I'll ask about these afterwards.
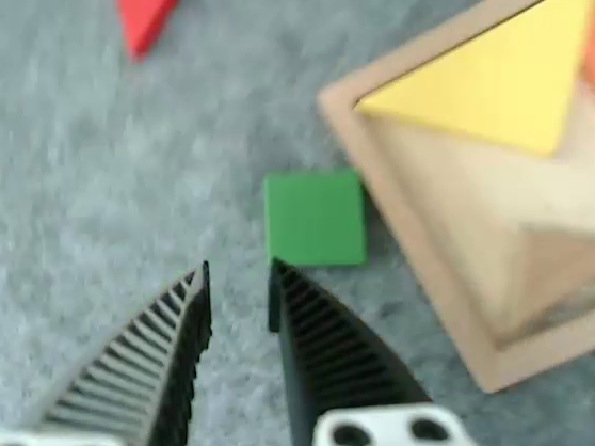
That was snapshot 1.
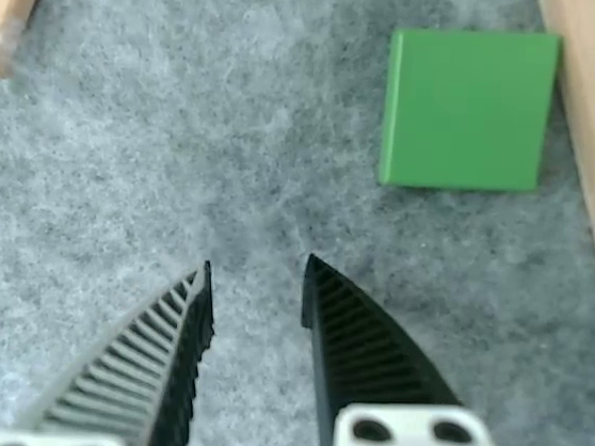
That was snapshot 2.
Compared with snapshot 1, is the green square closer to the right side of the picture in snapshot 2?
yes
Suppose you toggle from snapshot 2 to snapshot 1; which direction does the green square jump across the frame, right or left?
left
